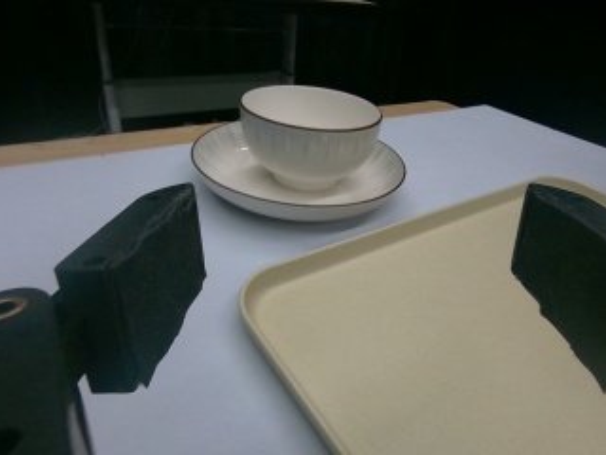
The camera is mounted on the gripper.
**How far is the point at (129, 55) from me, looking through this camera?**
around 177.5 cm

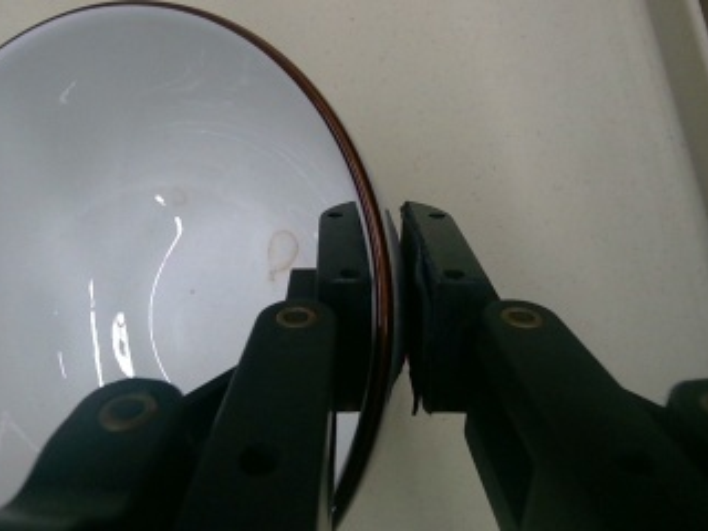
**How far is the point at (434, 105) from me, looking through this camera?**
around 14.9 cm

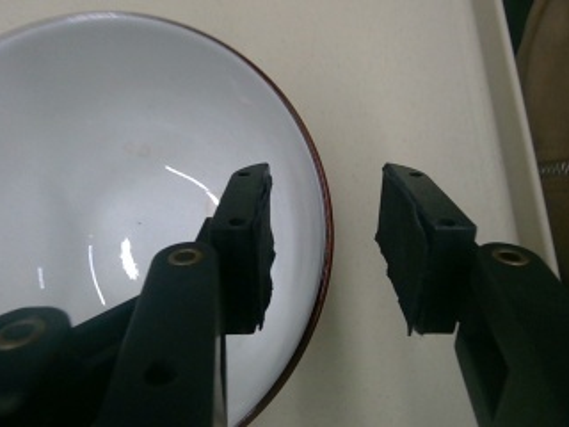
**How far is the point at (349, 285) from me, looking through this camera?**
around 15.3 cm

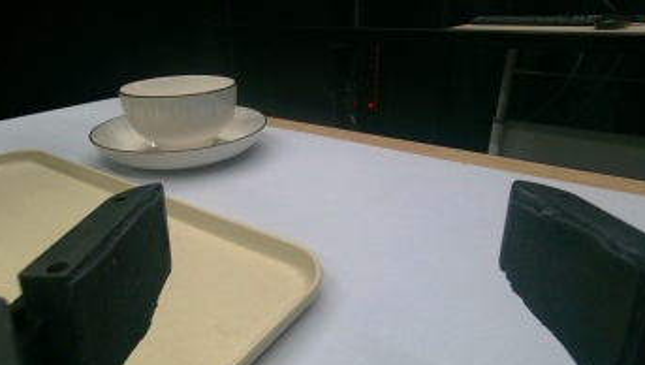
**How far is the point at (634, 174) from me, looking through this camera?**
around 151.9 cm

